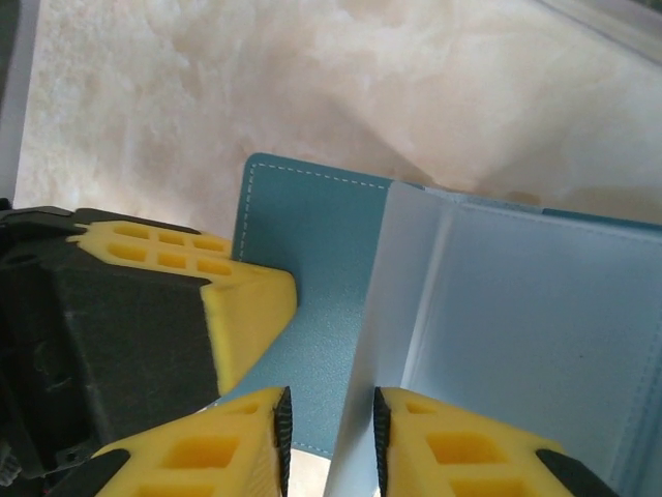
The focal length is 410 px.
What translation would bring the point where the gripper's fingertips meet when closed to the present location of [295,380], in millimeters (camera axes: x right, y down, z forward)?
(-13, 8, 44)

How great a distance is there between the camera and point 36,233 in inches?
4.31

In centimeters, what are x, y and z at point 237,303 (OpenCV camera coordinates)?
(-2.5, 1.4, 11.0)

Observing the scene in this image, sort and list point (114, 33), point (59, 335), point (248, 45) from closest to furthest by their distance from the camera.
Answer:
point (59, 335) → point (248, 45) → point (114, 33)

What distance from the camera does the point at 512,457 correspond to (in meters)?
0.06

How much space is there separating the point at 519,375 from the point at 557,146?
6.5cm

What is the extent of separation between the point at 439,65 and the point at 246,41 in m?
0.11

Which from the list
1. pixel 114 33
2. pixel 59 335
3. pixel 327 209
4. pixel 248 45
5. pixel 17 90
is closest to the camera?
pixel 59 335

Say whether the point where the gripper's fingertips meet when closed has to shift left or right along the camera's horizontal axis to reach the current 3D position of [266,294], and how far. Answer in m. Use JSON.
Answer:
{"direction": "left", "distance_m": 0.020}

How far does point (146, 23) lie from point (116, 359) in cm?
24.7

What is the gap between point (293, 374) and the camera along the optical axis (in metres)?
0.14

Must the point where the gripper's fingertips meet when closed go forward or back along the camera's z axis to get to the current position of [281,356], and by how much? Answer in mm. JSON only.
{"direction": "forward", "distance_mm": 43}

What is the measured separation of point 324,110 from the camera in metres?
0.17

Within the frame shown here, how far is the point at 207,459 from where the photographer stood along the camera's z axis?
7.1cm

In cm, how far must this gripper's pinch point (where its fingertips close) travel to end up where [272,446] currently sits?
2.0

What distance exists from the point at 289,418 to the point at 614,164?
0.340ft

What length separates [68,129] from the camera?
1.132ft

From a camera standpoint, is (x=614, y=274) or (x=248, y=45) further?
(x=248, y=45)

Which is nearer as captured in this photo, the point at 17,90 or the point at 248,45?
the point at 248,45

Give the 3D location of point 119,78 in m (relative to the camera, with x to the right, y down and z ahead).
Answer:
(-0.150, -0.124, 0.285)

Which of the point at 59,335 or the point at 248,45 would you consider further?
the point at 248,45

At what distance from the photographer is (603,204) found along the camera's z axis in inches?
4.15

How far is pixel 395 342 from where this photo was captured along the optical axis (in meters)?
0.11

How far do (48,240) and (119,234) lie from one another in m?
0.02

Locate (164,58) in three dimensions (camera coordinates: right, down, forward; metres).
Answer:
(-0.101, -0.118, 0.246)

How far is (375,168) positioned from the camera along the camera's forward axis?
15.0 cm

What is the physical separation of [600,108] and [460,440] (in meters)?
0.09
